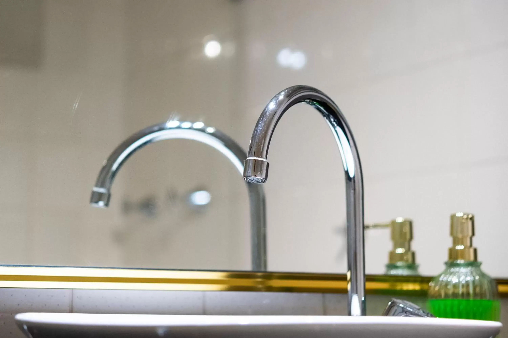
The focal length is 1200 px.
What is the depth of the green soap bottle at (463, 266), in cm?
156.5
